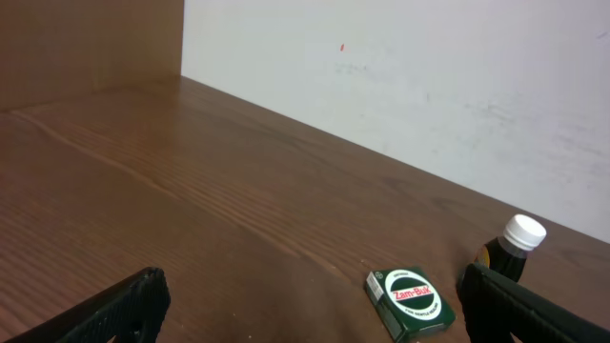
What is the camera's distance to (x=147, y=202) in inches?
13.74

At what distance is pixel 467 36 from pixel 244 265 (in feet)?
1.575

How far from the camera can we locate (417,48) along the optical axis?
522 millimetres

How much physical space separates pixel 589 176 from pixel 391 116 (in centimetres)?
33.7

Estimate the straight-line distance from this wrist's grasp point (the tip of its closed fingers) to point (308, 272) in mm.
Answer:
236

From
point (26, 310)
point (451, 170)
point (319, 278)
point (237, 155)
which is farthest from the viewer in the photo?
point (451, 170)

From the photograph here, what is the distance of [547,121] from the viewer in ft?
1.627

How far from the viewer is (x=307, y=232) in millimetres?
374

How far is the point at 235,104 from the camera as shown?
2.151 feet

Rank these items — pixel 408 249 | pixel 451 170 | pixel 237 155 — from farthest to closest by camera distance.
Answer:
1. pixel 451 170
2. pixel 237 155
3. pixel 408 249

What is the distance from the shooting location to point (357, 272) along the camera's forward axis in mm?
338

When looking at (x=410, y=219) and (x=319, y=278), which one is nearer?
(x=319, y=278)

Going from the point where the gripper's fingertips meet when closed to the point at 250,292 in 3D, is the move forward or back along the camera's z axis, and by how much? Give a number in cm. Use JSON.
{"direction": "forward", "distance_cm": 18.9}

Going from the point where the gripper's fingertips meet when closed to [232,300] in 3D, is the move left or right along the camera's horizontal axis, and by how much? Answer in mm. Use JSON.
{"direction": "left", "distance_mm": 66}

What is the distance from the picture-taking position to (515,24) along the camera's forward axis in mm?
463

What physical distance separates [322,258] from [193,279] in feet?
0.444

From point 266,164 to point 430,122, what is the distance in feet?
1.013

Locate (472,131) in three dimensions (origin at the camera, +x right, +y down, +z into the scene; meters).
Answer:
(0.290, -0.072, 0.544)

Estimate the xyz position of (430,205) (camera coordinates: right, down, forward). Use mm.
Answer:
(198, 53, 500)

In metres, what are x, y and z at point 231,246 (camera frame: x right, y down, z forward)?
(-0.081, 0.078, 0.326)

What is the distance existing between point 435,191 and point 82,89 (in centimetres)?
63.5

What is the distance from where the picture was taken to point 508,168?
1.791ft

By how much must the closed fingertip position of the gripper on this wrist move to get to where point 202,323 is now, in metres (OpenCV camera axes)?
(-0.084, 0.089, 0.154)

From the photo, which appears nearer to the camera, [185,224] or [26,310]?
[26,310]

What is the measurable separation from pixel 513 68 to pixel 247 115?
470 mm

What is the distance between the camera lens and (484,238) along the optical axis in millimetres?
455
